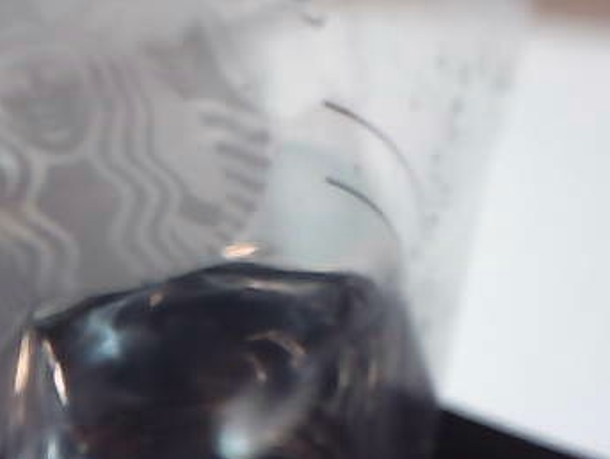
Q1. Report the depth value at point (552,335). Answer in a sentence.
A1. The depth of point (552,335) is 10.7 in.

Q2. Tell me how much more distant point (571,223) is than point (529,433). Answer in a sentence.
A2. Compared with point (529,433), point (571,223) is farther from the lens by 2.5 in.

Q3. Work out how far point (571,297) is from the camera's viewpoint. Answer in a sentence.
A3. The distance from the camera to point (571,297) is 11.1 in.

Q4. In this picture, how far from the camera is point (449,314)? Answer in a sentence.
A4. The depth of point (449,314) is 11.2 in.

